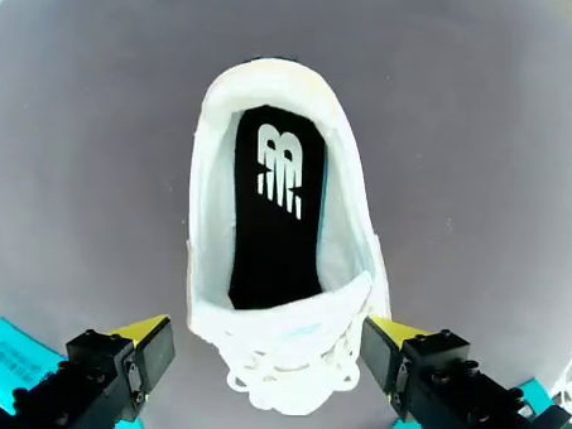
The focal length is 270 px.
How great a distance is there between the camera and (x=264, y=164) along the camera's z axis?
16.5 cm

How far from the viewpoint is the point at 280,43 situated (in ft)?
0.595

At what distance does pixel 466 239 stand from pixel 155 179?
0.292 metres

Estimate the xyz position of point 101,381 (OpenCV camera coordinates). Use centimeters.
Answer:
(-4.9, 4.5, 4.8)

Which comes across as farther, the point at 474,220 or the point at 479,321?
the point at 479,321

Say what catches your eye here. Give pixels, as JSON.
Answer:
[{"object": "shoe", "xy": [286, 345]}]

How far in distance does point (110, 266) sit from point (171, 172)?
127 millimetres

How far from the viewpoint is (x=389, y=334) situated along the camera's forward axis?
8.3 centimetres

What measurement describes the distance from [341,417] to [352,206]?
316 millimetres

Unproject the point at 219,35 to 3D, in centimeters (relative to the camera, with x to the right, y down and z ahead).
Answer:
(-5.2, -14.8, 17.9)

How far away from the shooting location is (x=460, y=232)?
215mm

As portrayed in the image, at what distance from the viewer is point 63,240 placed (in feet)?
0.742

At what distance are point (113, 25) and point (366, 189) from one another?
0.288m

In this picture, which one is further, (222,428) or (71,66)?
(222,428)

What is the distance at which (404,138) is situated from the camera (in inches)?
7.77

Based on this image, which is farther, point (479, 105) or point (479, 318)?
point (479, 318)

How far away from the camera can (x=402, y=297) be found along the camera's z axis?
0.231 meters

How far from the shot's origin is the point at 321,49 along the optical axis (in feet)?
0.598
